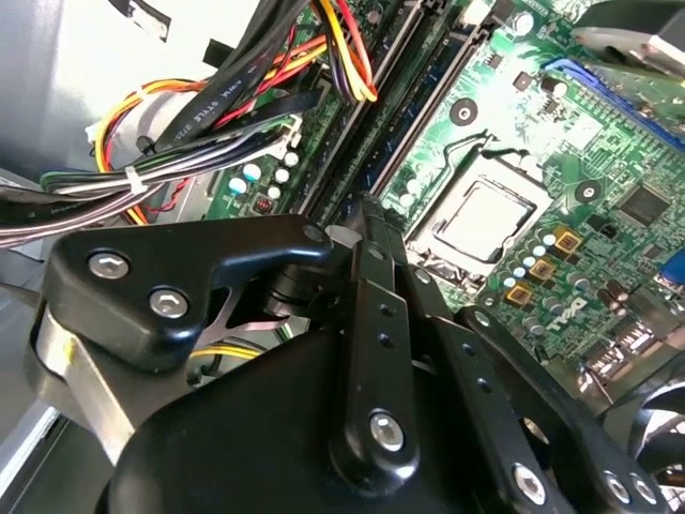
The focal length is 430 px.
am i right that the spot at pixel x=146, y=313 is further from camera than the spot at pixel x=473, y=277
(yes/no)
no
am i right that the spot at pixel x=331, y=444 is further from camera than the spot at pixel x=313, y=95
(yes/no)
no
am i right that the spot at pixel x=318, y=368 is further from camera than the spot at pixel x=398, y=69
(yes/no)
no
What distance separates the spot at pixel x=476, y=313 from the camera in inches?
around 4.7 inches
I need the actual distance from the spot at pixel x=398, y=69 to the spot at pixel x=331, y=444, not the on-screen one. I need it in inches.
around 5.8 inches
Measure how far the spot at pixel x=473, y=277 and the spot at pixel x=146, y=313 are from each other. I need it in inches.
around 7.2 inches
